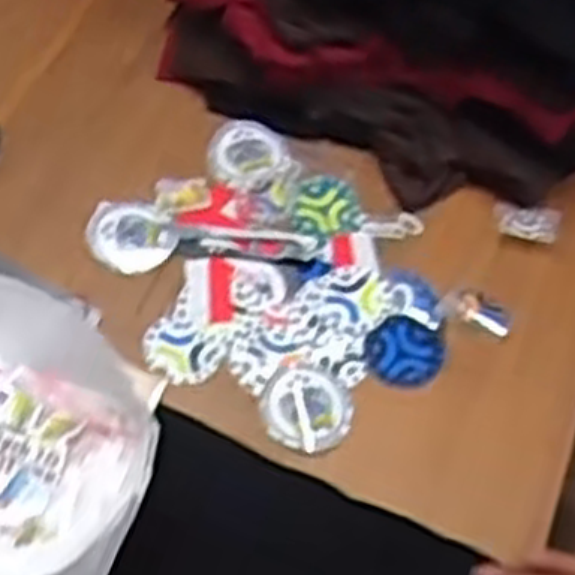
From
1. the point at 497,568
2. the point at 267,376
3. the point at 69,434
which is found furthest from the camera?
the point at 267,376

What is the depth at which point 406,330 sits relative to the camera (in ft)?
2.596

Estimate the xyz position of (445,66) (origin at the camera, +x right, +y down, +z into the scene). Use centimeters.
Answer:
(11.4, -15.9, 81.2)

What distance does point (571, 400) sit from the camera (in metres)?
0.782

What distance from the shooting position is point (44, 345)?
22.29 inches

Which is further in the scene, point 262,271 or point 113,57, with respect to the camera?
point 113,57

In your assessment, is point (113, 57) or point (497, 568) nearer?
point (497, 568)

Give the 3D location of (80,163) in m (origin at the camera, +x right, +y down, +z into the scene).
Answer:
(-0.161, -0.096, 0.863)

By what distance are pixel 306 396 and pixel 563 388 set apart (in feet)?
0.590

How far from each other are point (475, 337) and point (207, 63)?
0.293m

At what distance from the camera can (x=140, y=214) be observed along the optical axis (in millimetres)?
825

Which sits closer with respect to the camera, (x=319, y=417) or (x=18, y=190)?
(x=319, y=417)

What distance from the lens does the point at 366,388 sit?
0.771 metres

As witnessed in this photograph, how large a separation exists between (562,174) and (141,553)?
0.408 metres

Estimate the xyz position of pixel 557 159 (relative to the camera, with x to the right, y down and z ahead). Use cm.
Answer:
(19.8, -9.4, 83.2)

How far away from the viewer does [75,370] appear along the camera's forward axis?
1.859ft

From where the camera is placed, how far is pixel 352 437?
0.746 meters

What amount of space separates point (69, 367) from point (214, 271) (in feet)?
0.823

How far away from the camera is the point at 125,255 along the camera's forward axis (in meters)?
0.814

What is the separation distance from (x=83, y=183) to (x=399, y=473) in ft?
1.080

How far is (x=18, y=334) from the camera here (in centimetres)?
56.6

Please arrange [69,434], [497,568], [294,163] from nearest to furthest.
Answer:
[69,434], [497,568], [294,163]

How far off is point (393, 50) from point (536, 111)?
11.2cm
